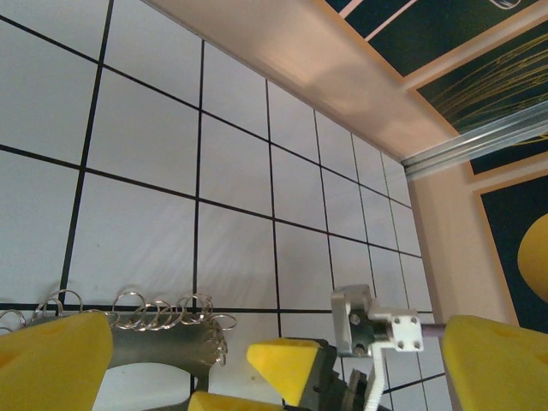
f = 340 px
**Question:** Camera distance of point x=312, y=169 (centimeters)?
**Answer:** 46.8 centimeters or so.

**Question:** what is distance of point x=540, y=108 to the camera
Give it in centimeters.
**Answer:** It's roughly 59.9 centimeters from the lens.

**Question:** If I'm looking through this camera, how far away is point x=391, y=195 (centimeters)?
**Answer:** Depth: 62.9 centimeters.

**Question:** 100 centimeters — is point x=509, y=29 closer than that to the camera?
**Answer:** yes

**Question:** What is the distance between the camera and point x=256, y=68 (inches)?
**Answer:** It's 18.2 inches away.

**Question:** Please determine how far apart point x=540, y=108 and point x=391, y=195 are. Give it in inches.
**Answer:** Best guess: 11.9 inches.

